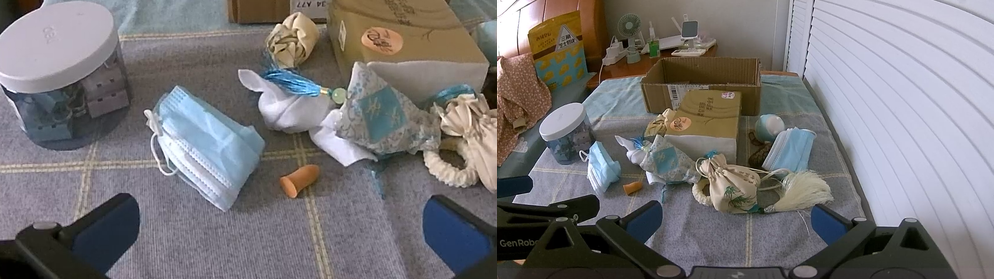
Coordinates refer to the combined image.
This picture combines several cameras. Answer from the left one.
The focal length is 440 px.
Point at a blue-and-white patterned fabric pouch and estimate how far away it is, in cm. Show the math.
Position in the image: (381, 118)
Endpoints: (373, 154), (404, 94)
Apparent size = sqrt((404 - 373)^2 + (154 - 94)^2) = 68 px
True size ≈ 4.5 cm
Distance from the camera = focal length * true size / apparent size = 440 * 4.5 / 68 = 29.1 cm
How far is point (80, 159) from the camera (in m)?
0.289
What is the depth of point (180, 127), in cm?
27.5
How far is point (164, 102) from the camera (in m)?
0.285
